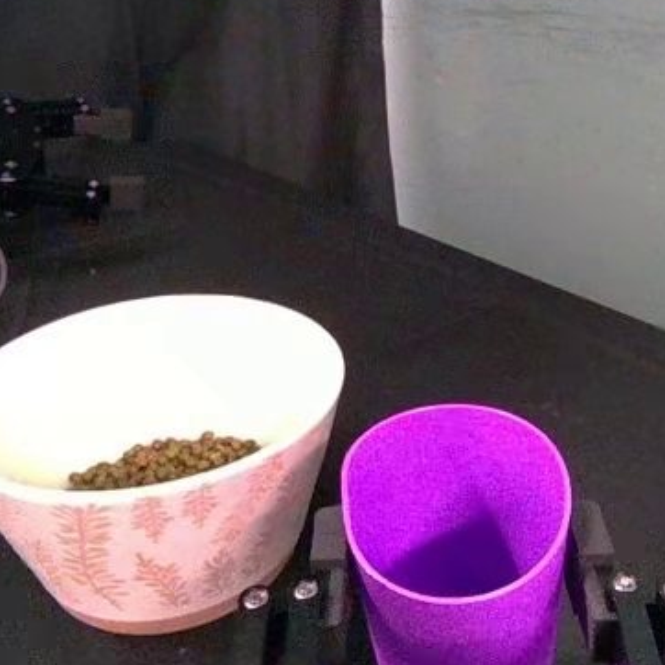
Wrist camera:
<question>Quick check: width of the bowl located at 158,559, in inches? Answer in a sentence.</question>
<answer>The true width of the bowl located at 158,559 is 5.0 in.</answer>
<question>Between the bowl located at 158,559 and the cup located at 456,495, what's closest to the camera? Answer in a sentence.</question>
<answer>When the bowl located at 158,559 and the cup located at 456,495 are compared by distance to the camera, the closer is the cup.</answer>
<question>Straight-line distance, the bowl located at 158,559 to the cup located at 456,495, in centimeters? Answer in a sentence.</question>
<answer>The distance separating the bowl located at 158,559 and the cup located at 456,495 is roughly 10.0 cm.</answer>
